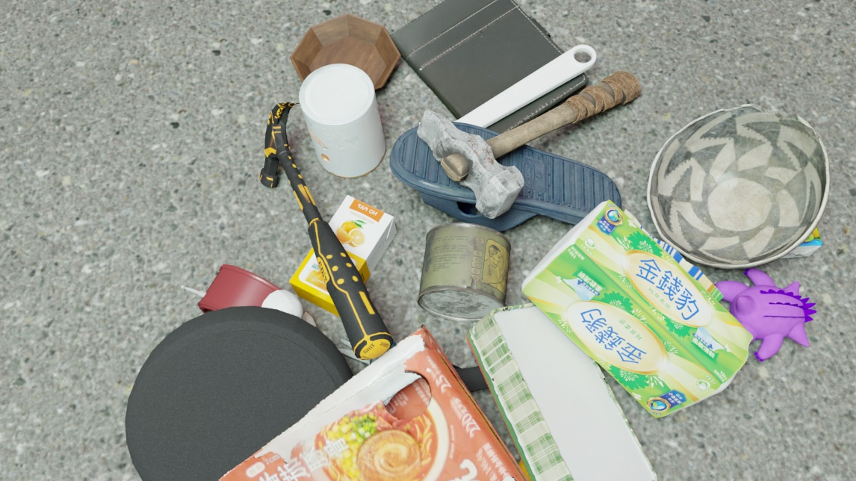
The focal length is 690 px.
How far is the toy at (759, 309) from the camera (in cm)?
70.5
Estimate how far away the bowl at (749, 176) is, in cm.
73.4
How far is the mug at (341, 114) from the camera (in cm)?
76.5
